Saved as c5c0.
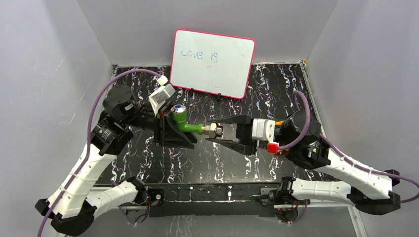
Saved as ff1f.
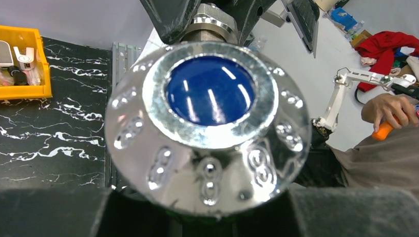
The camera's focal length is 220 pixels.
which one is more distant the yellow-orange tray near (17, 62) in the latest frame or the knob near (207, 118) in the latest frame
the yellow-orange tray
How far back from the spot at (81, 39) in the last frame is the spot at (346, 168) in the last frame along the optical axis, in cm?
approximately 26.1 cm
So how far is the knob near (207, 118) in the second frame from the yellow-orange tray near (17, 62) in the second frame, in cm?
approximately 67.2 cm
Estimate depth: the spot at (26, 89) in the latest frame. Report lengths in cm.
approximately 49.1 cm
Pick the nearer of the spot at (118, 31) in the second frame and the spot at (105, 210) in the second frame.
the spot at (105, 210) in the second frame
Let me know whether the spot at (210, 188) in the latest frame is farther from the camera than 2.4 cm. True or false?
true
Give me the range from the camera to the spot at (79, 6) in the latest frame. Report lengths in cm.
approximately 64.3 cm
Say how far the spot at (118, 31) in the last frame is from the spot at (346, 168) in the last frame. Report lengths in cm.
approximately 106.6 cm
